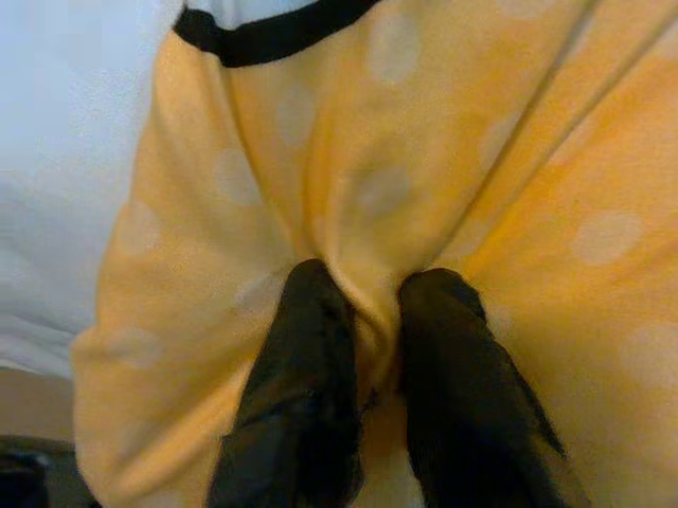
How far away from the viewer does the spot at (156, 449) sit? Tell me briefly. The estimated depth of the spot at (156, 449) from the camera is 10.2 cm.
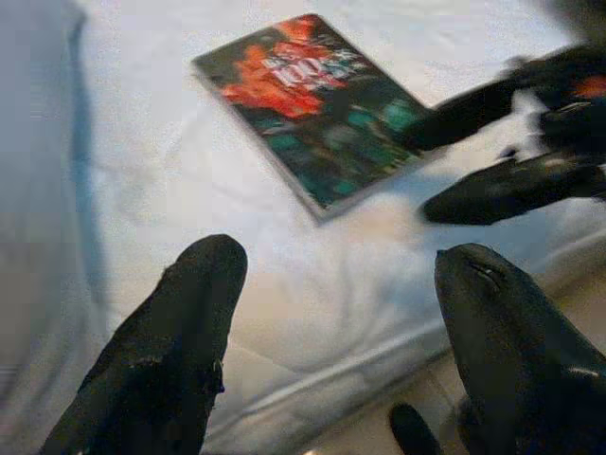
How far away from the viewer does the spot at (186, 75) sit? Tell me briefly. The estimated depth of the spot at (186, 75) from the camera is 36.0 cm.
